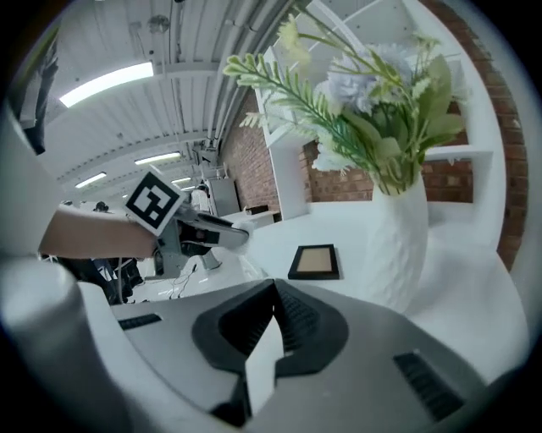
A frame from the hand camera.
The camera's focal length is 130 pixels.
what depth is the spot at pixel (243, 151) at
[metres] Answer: I'd estimate 1.957 metres.
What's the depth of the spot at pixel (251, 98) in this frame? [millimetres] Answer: It's 1329 millimetres away.
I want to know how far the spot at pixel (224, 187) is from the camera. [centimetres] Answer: The spot at pixel (224, 187) sits about 261.9 centimetres away.
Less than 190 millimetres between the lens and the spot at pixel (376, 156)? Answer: Yes
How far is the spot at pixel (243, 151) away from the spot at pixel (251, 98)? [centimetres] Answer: It comes to 82.6 centimetres.
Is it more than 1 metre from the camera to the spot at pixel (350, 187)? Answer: No
